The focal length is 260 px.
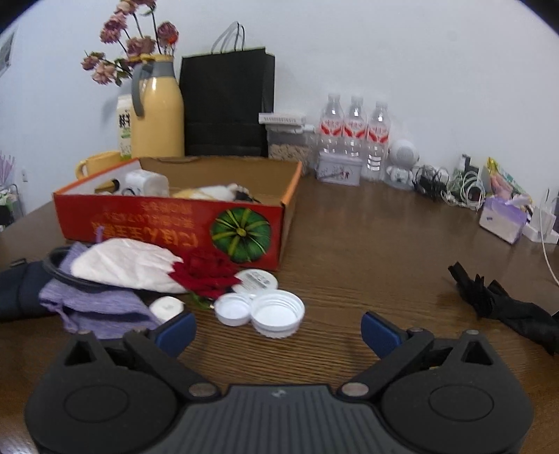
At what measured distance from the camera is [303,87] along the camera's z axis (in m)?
0.608

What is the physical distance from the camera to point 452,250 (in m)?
0.332

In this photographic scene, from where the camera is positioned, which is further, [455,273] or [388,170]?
[388,170]

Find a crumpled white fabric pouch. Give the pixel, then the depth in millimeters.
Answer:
(125, 263), 200 millimeters

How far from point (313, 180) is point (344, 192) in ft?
0.317

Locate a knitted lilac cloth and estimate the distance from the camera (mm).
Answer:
[94,304], 159 mm

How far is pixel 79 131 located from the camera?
78.3 cm

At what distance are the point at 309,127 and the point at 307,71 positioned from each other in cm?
21.4

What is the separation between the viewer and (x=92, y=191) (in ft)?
1.076

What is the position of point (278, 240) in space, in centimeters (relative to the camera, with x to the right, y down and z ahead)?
(-0.1, -1.1, 23.8)

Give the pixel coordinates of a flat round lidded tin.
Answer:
(255, 279)

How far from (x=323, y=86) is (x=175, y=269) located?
63.6 centimetres

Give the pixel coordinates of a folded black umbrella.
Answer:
[510, 307]

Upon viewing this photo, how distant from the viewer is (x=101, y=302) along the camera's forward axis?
16.4cm

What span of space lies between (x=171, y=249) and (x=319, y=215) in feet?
0.765

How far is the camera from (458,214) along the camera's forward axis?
49.0 cm

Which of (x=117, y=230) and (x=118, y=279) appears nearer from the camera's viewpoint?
(x=118, y=279)

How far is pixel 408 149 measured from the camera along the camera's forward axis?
22.50 inches

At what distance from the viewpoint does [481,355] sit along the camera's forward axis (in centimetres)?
6.4

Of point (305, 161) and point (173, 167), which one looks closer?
point (173, 167)

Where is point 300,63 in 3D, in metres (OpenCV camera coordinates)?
(0.055, -0.515, 0.573)
